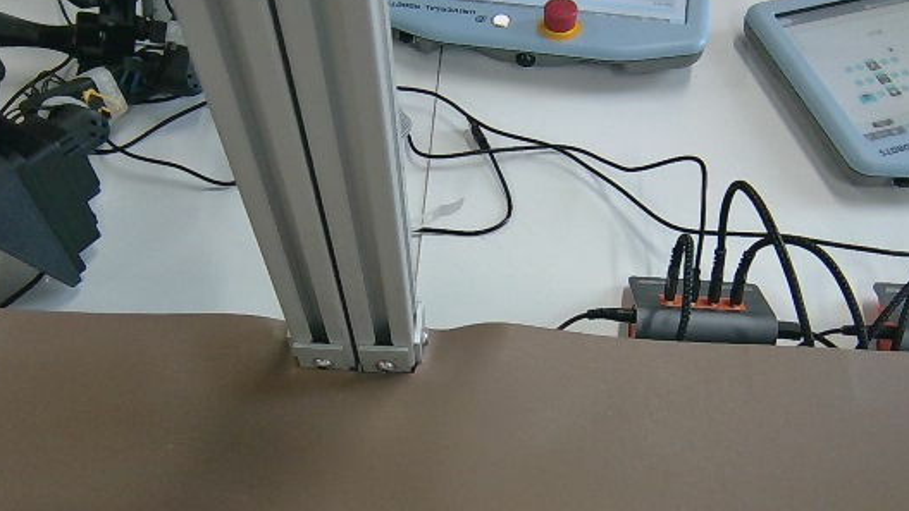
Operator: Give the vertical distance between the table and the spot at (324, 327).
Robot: 1.3 inches.
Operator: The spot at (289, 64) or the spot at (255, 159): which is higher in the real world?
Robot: The spot at (289, 64).
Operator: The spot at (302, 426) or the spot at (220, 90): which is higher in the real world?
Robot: The spot at (220, 90).
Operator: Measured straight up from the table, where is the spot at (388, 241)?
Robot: 4.3 inches.
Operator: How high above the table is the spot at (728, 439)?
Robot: 0.0 inches.
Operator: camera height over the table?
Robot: 14.6 inches.
